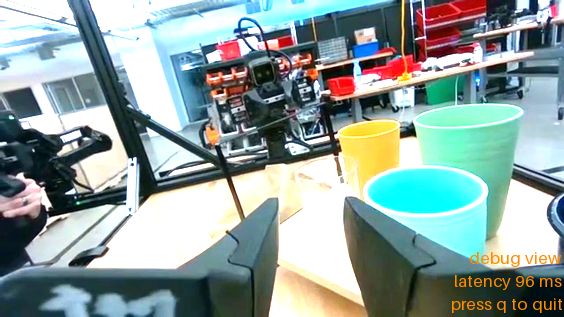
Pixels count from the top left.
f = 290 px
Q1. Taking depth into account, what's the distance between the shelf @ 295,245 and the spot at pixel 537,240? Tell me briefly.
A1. Around 0.7ft, point to point.

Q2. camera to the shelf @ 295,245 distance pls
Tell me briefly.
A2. Looks like 1.1ft.

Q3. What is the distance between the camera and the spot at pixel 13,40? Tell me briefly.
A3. The depth is 12.1ft.

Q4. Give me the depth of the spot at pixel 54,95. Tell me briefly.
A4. Looks like 12.8ft.

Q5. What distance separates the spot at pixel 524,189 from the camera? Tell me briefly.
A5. Roughly 1.3ft.

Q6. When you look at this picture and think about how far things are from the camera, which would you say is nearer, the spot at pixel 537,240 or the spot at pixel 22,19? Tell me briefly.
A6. The spot at pixel 537,240 sits closer.

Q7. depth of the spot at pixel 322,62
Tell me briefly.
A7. That's 12.1ft.

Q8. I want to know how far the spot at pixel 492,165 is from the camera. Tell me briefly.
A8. 0.8ft or so.

